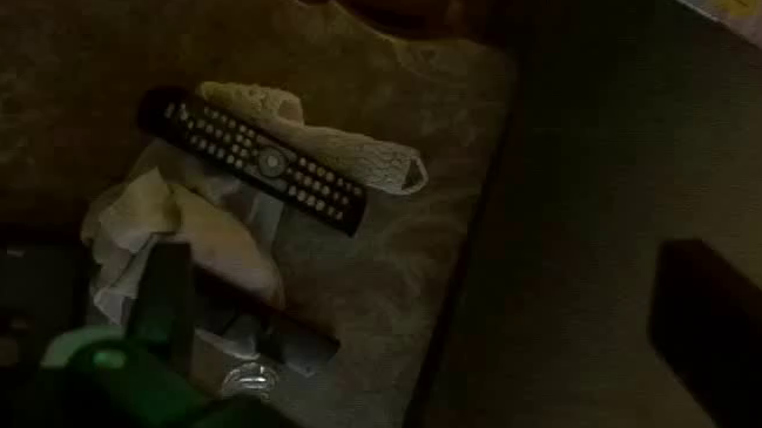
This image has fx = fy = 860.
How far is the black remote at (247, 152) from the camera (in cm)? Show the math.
Real span: about 21.9 cm
Edges: (142, 98), (363, 212)
Span in pixels = sqrt((363 - 142)^2 + (212 - 98)^2) = 249 px
Distance = focal length * real span / span in pixels = 860 * 21.9 / 249 = 75.6 cm
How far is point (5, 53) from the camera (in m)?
0.74
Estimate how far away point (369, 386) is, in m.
0.84
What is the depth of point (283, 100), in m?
0.73
